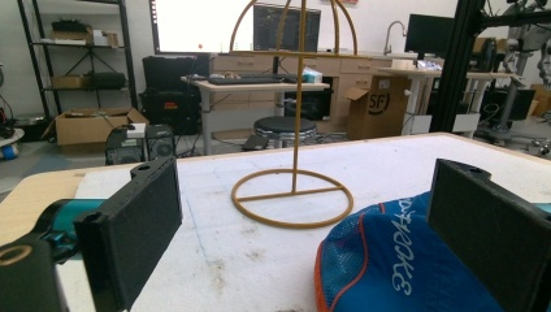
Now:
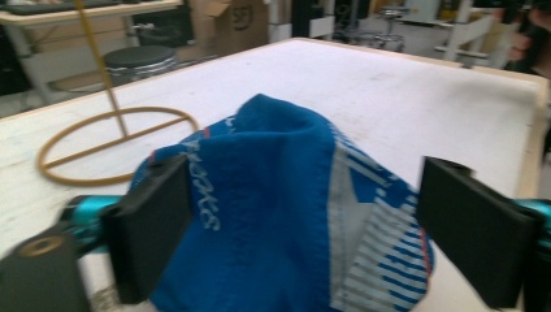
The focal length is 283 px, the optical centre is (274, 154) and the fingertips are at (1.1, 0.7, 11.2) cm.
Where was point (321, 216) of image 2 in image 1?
out of view
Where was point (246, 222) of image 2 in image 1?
[445, 296]
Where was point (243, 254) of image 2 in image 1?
out of view
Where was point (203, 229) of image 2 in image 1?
[394, 290]
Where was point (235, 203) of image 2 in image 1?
[437, 276]
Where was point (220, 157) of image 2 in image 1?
[433, 234]
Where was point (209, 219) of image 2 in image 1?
[402, 282]
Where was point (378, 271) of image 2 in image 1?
out of view
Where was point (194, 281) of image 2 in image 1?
out of view
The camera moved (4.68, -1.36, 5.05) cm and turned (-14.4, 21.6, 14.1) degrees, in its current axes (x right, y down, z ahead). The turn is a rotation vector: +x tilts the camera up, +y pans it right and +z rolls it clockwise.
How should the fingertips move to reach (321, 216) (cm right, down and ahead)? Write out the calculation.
Same point in image 1: out of view, so can't triangulate
Estimated depth ≈ 11.6 cm
Right of the camera = (x − centre x) × depth ÷ focal length = (321 − 274) × 11.6 ÷ 283 = 1.9 cm
Down from the camera = (y − centre y) × depth ÷ focal length = (216 − 154) × 11.6 ÷ 283 = 2.5 cm
From the fingertips = (right, down, depth) − fingertips = (1.9, 2.5, 11.6) − (1.1, 0.7, 11.2) = (0.8, 1.8, 0.4) cm
Between the fingers? no
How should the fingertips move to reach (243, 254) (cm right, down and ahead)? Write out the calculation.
Same point in image 1: out of view, so can't triangulate
Estimated depth ≈ 13.3 cm
Right of the camera = (x − centre x) × depth ÷ focal length = (243 − 274) × 13.3 ÷ 283 = -1.5 cm
Down from the camera = (y − centre y) × depth ÷ focal length = (254 − 154) × 13.3 ÷ 283 = 4.7 cm
From the fingertips = (right, down, depth) − fingertips = (-1.5, 4.7, 13.3) − (1.1, 0.7, 11.2) = (-2.6, 4.0, 2.1) cm
Between the fingers? no
